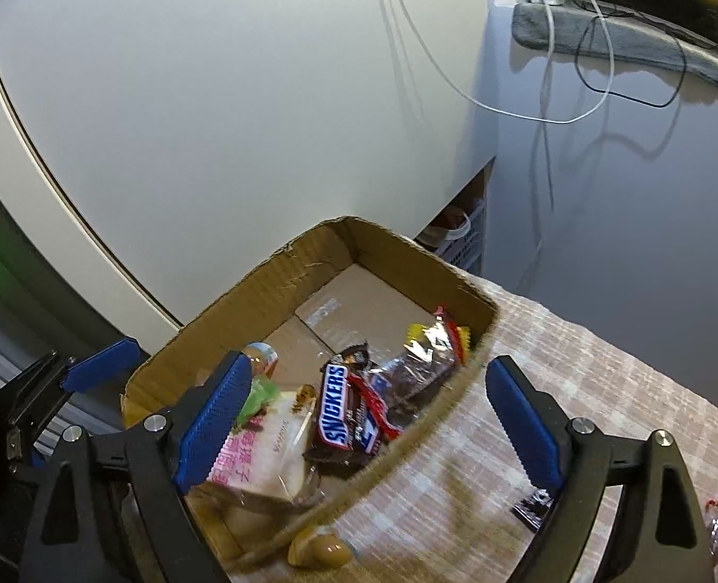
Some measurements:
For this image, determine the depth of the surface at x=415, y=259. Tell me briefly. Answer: 23.5 centimeters from the camera.
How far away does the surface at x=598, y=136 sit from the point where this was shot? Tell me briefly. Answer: 39.6 centimeters from the camera.
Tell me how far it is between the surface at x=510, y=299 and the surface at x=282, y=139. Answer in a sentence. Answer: The distance is about 24.4 centimeters.
